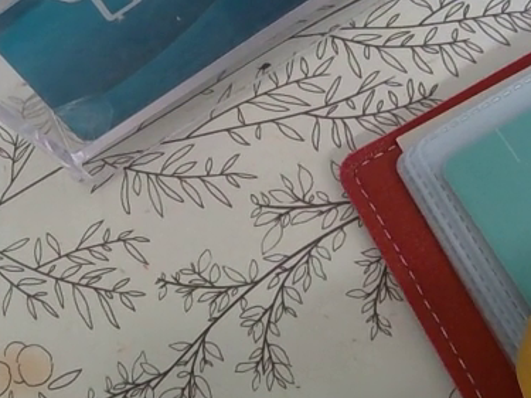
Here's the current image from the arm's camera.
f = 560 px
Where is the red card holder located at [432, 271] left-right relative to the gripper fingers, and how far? Right by 3.5cm
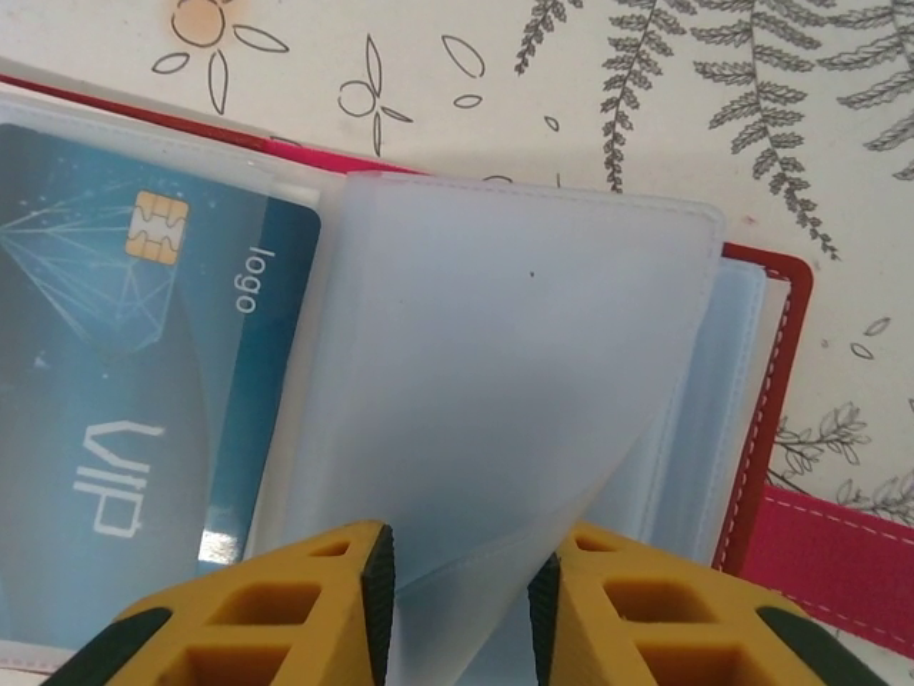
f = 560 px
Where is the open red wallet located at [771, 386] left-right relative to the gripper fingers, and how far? Right by 5.9cm
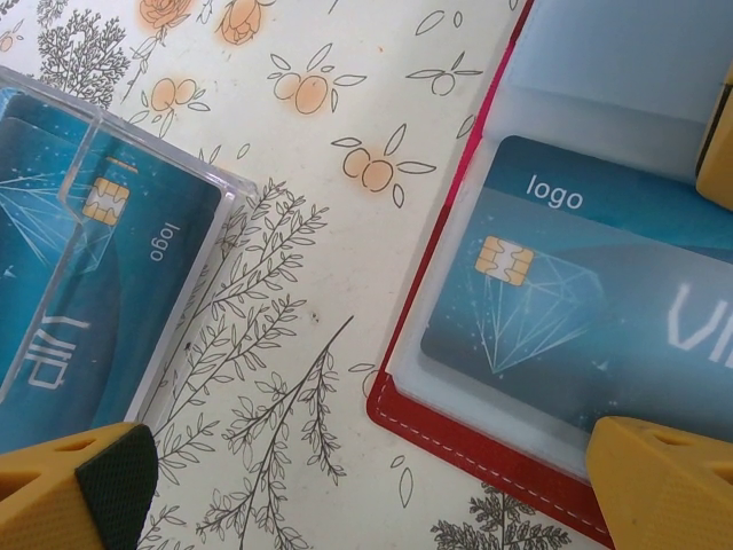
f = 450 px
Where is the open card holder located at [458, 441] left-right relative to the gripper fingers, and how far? Right by 2.1cm
